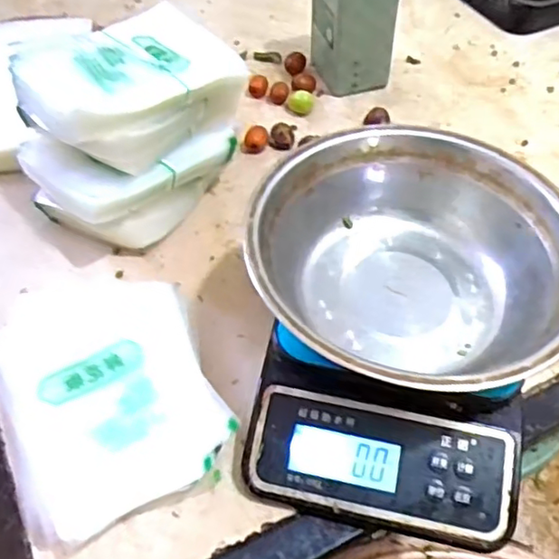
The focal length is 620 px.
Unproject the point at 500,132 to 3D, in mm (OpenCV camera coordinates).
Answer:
(205, -137, 577)

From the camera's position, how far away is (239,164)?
0.55 metres

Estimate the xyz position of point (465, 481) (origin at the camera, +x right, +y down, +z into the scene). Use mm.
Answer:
(104, 113, 353)

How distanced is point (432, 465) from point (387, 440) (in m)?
0.03

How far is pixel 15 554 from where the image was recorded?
33.8cm

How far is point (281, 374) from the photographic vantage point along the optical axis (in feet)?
1.23

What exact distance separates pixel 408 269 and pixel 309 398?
0.11 metres

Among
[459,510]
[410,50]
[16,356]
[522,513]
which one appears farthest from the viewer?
[522,513]

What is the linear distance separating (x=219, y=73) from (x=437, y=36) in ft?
1.13

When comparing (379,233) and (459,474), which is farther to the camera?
(379,233)

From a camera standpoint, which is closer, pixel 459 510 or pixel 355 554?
pixel 459 510

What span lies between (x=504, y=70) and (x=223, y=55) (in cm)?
33.5

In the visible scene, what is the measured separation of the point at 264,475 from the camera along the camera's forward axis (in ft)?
1.17

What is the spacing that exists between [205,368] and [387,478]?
13.1 centimetres

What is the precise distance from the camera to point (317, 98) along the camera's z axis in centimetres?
60.0

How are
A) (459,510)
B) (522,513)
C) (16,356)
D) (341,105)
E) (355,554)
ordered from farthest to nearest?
(522,513)
(341,105)
(355,554)
(16,356)
(459,510)

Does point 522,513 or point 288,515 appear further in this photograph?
point 522,513

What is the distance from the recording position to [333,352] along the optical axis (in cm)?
30.3

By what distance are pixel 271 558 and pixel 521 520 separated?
1.848ft

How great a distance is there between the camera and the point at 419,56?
2.148 feet

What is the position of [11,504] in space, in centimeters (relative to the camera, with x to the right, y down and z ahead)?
(-15.7, 13.1, 35.8)

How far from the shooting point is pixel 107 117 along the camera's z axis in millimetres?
393

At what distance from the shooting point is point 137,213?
17.65 inches
